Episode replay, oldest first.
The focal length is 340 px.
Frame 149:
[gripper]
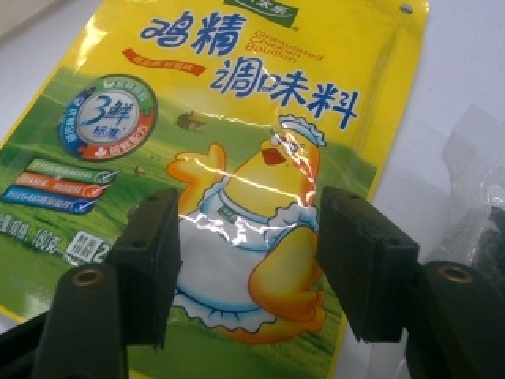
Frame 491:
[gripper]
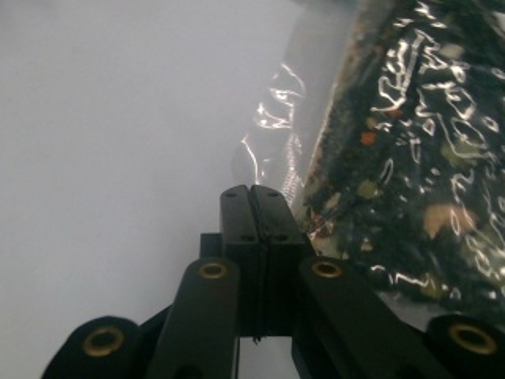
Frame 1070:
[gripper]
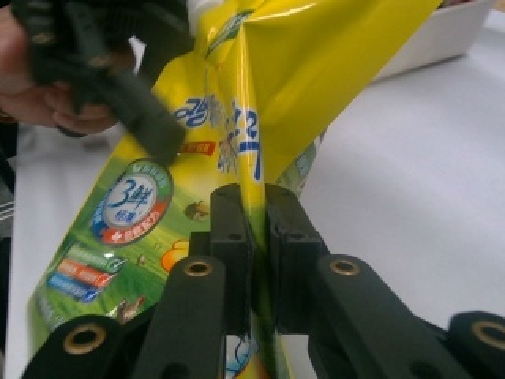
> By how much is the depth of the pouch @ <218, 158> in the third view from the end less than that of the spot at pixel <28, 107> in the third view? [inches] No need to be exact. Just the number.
3
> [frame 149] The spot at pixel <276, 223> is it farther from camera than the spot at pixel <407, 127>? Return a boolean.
False
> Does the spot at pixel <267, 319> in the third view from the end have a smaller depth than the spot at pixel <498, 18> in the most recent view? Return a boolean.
True
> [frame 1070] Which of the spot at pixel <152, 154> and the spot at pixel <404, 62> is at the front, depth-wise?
spot at pixel <152, 154>
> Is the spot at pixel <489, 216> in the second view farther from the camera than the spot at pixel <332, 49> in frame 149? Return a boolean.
False
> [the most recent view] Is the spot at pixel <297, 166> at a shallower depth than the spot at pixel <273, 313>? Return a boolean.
False
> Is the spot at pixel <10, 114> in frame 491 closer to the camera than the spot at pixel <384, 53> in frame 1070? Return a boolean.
False
